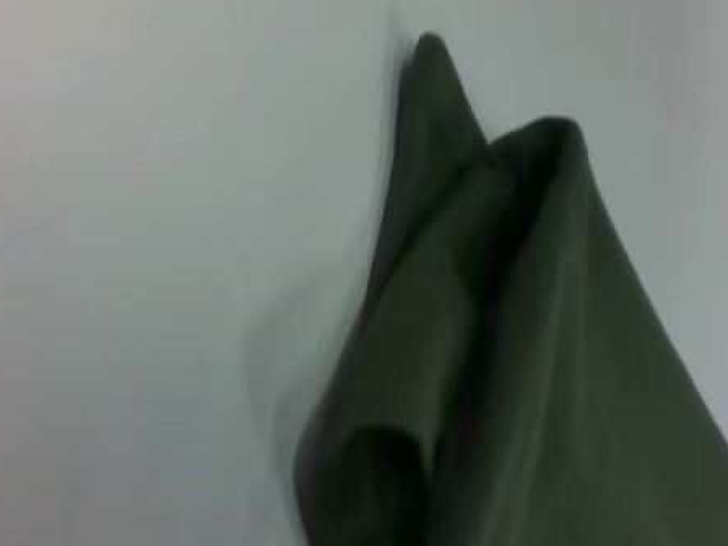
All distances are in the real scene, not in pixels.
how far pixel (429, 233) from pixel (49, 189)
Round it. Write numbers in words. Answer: Twelve centimetres
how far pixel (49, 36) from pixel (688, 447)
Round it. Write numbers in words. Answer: Twenty-nine centimetres
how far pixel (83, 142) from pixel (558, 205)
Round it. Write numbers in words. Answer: Fifteen centimetres
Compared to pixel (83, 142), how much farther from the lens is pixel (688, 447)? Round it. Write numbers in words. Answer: Twenty centimetres
